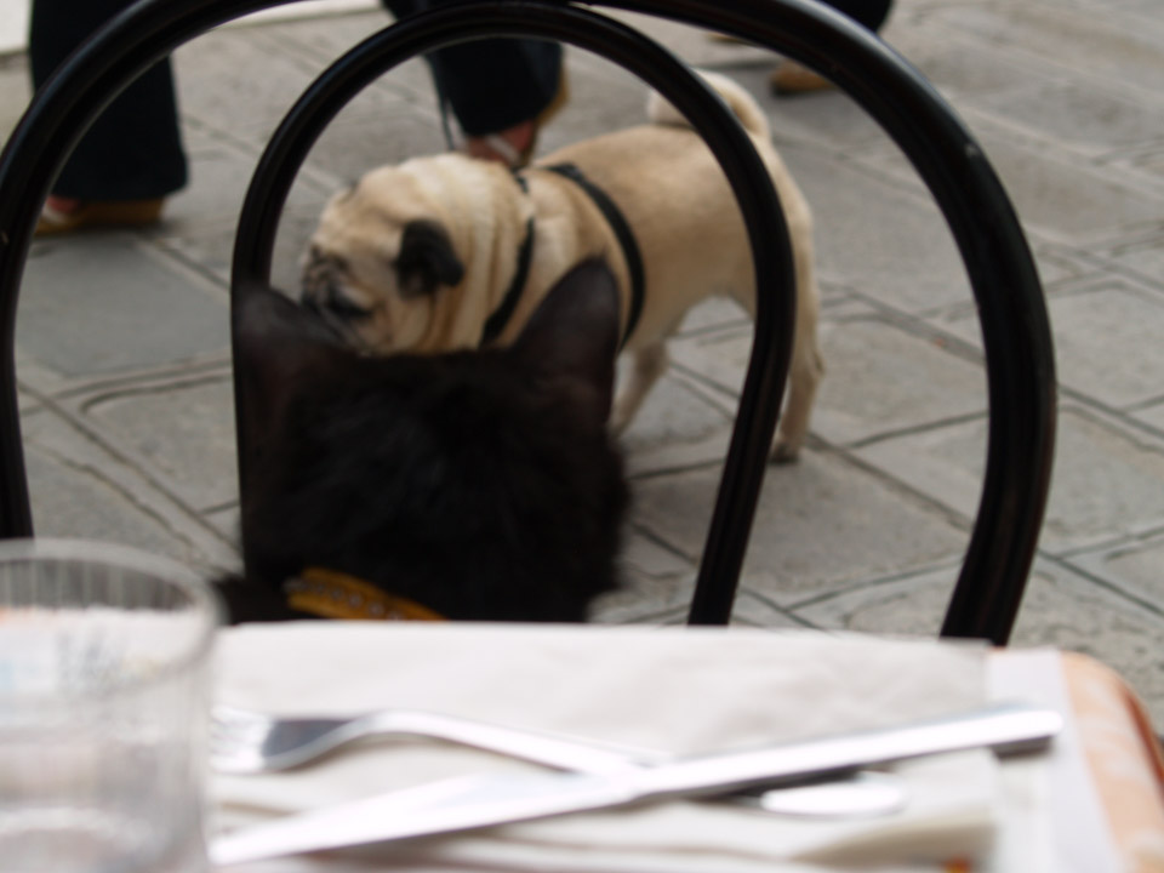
How far away does the black dog harness seen at (x=526, y=256) sit from the point where this was shot in meters?
=> 2.22 m
Who's closer to the camera, the harness strap seen at (x=618, y=234) or the tan sandal seen at (x=98, y=216)?
=> the harness strap
Which is further off, point (x=147, y=249) or the tan pug seen at (x=551, y=223)?
=> point (x=147, y=249)
Say the depth of point (x=666, y=723). Give it in meters.
=> 1.10 m
Is the separation between point (x=1130, y=326) and the camera under 4 m? Write 1 for yes and 0 for no.
=> 1
Tell me how far it is between the harness strap seen at (x=618, y=234) and the tan sandal seen at (x=98, y=216). Give it in meters.
=> 0.76 m
